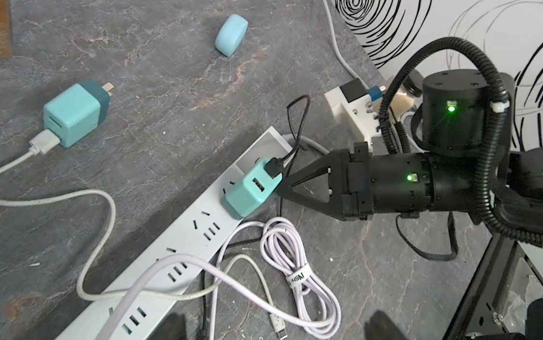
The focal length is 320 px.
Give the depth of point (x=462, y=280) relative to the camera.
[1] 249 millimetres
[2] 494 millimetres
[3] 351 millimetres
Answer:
[2]
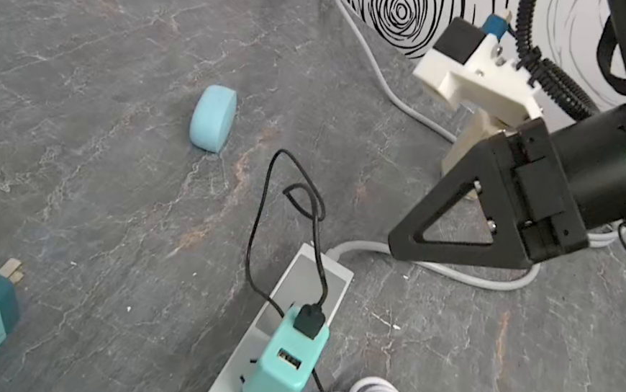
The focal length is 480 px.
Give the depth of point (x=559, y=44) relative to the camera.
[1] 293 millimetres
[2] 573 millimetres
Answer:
[2]
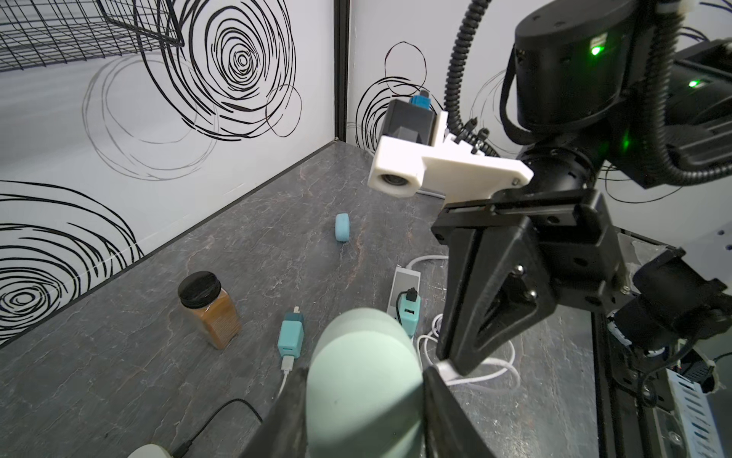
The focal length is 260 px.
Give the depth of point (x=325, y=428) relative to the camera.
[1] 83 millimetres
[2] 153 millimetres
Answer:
[1]
